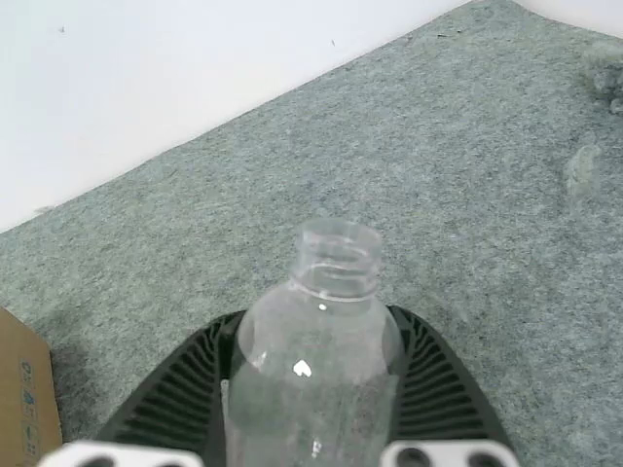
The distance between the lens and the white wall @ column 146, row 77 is 13 in.
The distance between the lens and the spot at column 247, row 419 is 4 in.
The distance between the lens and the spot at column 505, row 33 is 14 in.
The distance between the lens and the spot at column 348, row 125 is 13 in.
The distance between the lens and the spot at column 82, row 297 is 11 in.
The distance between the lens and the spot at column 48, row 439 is 8 in.
